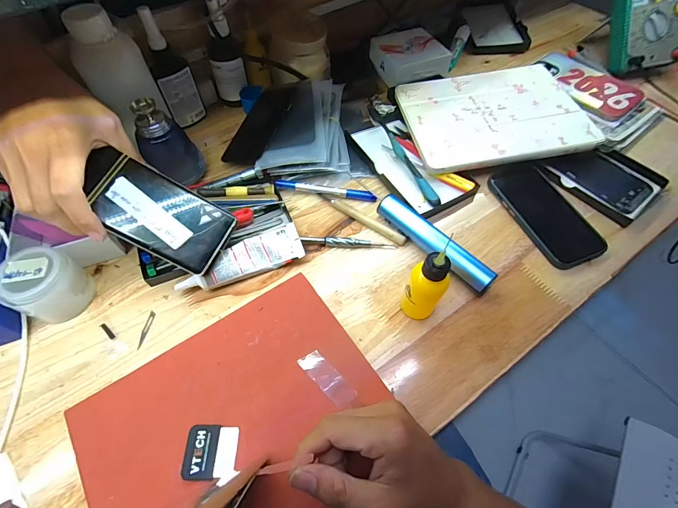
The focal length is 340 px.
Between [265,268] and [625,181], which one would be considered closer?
[265,268]

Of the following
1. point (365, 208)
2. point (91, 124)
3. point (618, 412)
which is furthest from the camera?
point (618, 412)

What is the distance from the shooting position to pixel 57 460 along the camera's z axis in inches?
11.31

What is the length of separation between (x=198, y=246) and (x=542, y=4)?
3.300 feet

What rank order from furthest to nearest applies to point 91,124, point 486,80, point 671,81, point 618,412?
1. point 618,412
2. point 671,81
3. point 486,80
4. point 91,124

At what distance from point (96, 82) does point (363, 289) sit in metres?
0.398

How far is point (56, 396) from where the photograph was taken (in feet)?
1.034

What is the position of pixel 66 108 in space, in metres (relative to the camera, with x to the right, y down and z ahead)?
(-0.234, -0.125, 0.291)

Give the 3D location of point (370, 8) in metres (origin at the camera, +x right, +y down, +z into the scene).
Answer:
(0.054, -0.427, 0.591)

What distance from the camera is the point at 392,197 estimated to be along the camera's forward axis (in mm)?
409

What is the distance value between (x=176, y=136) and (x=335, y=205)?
8.46 inches

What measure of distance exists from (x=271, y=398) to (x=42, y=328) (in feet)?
0.827

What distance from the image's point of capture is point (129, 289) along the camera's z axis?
0.376 metres

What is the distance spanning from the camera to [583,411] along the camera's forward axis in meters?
1.009

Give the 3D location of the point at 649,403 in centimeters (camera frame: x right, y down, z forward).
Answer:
(89.7, 43.3, 97.9)

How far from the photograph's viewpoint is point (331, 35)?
24.33 inches

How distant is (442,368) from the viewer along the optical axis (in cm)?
33.0

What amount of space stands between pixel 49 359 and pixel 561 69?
80.7cm

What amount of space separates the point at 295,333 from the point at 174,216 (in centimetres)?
16.7

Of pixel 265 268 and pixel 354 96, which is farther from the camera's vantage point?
pixel 354 96

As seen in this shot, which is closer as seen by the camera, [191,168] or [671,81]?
[191,168]

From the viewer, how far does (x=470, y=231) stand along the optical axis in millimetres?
416

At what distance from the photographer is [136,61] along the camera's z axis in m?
0.415
